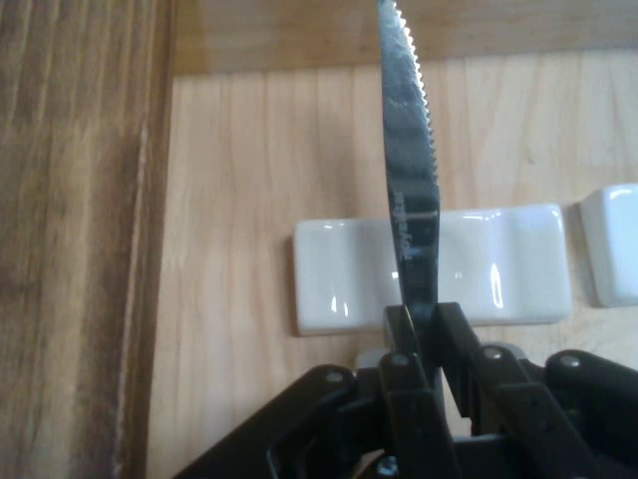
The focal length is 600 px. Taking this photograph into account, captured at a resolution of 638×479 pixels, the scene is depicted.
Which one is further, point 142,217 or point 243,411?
point 243,411

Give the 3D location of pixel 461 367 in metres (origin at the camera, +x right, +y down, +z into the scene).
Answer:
(0.035, 0.032, 0.148)

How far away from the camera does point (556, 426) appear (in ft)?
0.336

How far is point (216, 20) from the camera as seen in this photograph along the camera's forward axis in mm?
245

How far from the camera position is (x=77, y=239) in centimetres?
14.6

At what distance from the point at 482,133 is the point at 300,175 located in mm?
81

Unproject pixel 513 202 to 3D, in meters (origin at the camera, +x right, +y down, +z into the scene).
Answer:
(0.081, -0.015, 0.252)

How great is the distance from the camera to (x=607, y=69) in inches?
10.45

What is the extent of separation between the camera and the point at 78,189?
150 millimetres

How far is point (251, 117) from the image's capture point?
272mm

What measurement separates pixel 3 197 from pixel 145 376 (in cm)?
5.7

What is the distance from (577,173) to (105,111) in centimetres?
18.9

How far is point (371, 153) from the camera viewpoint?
26.3 centimetres

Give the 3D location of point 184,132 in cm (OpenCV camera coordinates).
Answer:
(-6.1, -4.8, 27.2)

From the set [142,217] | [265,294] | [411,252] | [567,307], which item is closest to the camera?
[142,217]

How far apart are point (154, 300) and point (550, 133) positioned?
0.612 feet

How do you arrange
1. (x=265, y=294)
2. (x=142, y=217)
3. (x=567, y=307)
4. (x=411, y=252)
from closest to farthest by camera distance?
(x=142, y=217), (x=411, y=252), (x=567, y=307), (x=265, y=294)

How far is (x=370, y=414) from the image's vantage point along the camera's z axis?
132mm

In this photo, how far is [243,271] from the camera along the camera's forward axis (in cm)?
25.2

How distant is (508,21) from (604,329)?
130mm

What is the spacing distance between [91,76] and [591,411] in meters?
0.146

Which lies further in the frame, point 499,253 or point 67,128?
point 499,253

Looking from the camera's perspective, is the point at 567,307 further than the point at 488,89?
No
